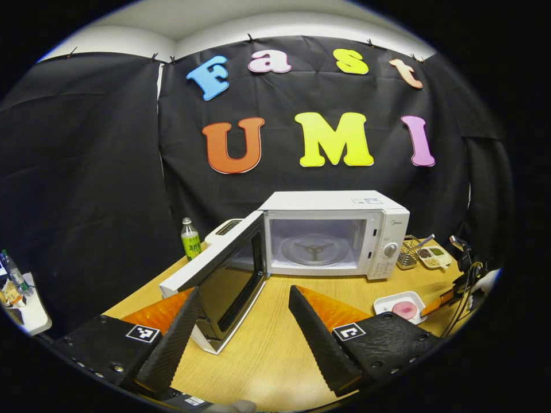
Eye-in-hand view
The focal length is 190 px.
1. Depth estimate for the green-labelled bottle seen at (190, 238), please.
53.5 cm
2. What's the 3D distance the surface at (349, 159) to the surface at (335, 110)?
26.3 cm
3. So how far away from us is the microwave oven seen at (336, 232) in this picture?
63.7 cm
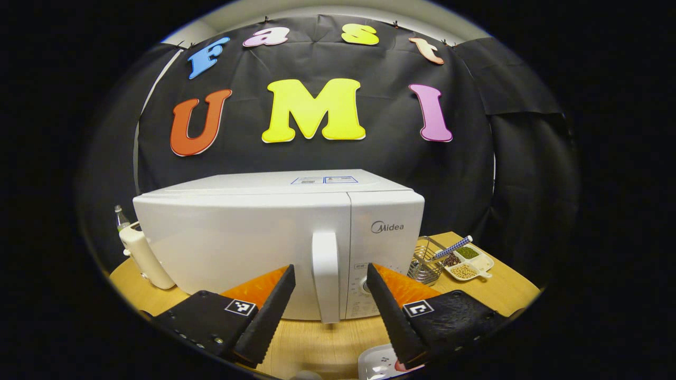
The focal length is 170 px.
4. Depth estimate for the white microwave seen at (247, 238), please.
13.4 cm
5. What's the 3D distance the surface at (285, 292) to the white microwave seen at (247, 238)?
6.5 cm
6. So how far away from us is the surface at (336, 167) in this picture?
53.3 cm
